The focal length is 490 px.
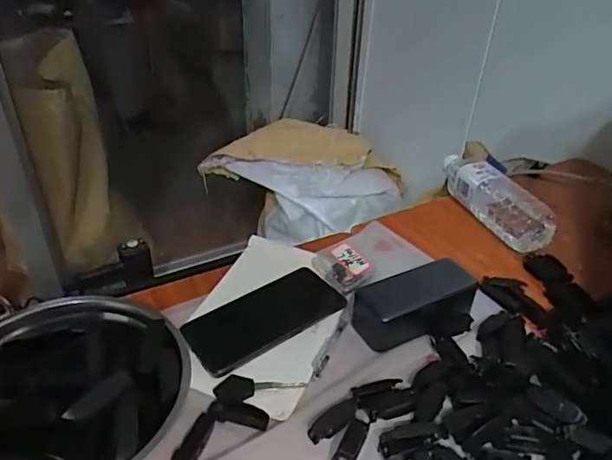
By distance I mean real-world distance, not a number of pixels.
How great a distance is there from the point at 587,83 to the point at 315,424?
1270 mm

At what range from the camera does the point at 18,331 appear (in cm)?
43.4

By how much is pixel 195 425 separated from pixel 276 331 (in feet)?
0.422

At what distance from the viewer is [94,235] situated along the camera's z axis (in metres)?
1.328

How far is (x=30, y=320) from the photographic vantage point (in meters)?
0.442

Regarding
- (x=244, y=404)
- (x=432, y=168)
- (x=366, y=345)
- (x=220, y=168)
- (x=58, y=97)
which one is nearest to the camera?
(x=244, y=404)

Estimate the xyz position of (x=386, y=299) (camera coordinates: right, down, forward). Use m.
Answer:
(0.082, 0.070, 0.504)

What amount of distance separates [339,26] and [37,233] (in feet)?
2.727

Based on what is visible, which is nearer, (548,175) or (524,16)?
(548,175)

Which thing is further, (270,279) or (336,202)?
(336,202)

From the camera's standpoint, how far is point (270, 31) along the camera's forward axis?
1235mm

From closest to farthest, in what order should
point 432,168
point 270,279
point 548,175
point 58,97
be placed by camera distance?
point 270,279, point 548,175, point 58,97, point 432,168

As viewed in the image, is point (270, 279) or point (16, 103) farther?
point (16, 103)

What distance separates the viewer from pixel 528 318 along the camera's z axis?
1.745ft

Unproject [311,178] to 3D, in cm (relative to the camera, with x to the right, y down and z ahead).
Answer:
(1.3, -12.0, 115.0)

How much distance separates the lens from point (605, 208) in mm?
661

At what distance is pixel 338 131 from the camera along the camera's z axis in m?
1.184

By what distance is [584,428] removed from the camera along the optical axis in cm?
40.5

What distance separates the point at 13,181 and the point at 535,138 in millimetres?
1272

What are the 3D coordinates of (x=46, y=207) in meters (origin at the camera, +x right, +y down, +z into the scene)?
(-0.638, -0.054, 1.213)

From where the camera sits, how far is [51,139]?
112.7 cm

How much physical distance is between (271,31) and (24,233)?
761 mm

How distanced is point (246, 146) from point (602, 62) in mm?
930
